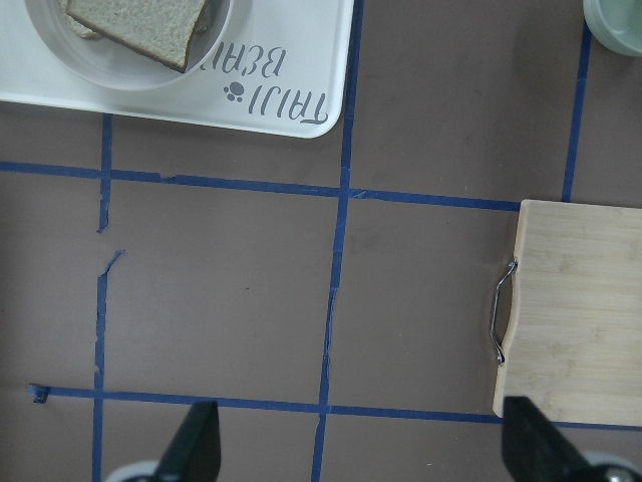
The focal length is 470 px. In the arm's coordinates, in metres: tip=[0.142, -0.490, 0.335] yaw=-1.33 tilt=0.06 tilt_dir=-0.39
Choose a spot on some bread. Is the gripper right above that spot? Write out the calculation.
Bread: pixel (156, 27)
Spot straight below the gripper: (323, 276)
Error right in the image: about -0.148 m
Error up in the image: about 0.237 m
Image right, in the arm's axes = (cos(yaw), sin(yaw)) = (cos(-1.33), sin(-1.33)) = (0.238, -0.971)
Image up, in the arm's axes = (-sin(yaw), cos(yaw)) = (0.971, 0.238)
Move = error right * image right + error up * image up = -0.148 * (0.238, -0.971) + 0.237 * (0.971, 0.238) = (0.195, 0.200) m
Target = tip + move = (0.142, -0.490) + (0.195, 0.200) = (0.337, -0.290) m
Length of the move = sqrt(0.195^2 + 0.200^2) = 0.279 m
Lined up (within 0.02 m)? 0.279 >= 0.02, so no
